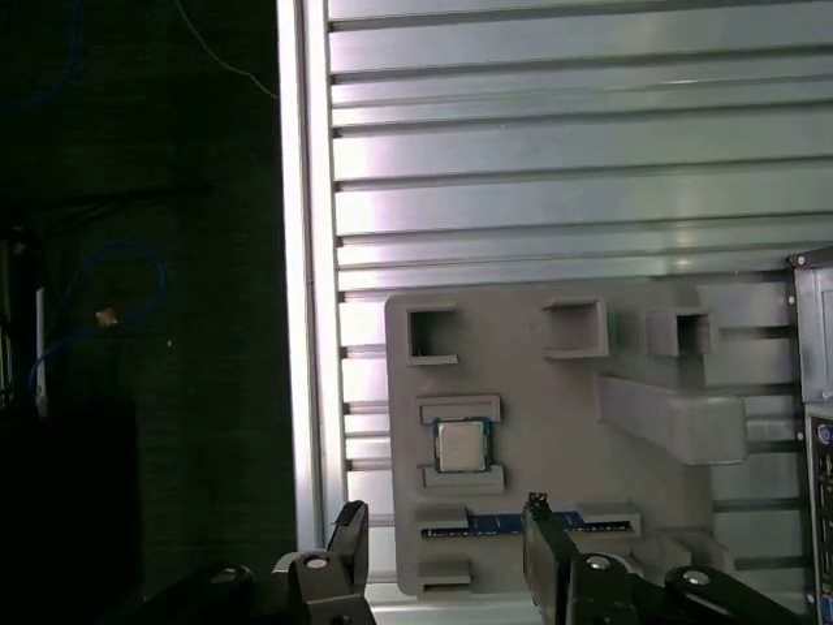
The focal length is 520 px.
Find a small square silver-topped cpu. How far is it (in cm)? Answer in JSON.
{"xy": [461, 442], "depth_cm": 34.1}
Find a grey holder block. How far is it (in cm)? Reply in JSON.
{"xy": [700, 429], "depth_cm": 21.3}
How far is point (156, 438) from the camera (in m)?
1.226
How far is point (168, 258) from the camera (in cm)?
124.9
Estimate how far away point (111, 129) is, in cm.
127.1
